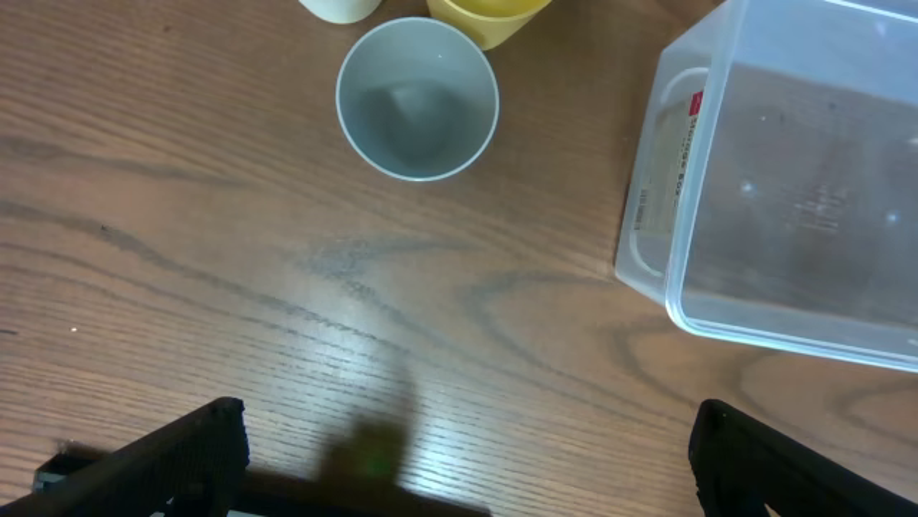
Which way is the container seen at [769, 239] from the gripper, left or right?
To center on the container seen at [769, 239], the arm must translate right.
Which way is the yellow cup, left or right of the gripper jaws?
To line up with the yellow cup, the gripper must shift right.
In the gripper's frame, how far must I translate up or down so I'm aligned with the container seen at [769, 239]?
The TCP, moving up or down in the gripper's own frame to center on the container seen at [769, 239], needs to go 6.3 cm down.
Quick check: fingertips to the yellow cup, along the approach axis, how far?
In the gripper's forward direction, the gap from the tips to the yellow cup measures 18.8 cm.
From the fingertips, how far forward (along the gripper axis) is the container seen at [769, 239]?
In the gripper's forward direction, the gap from the tips to the container seen at [769, 239] measures 23.9 cm.
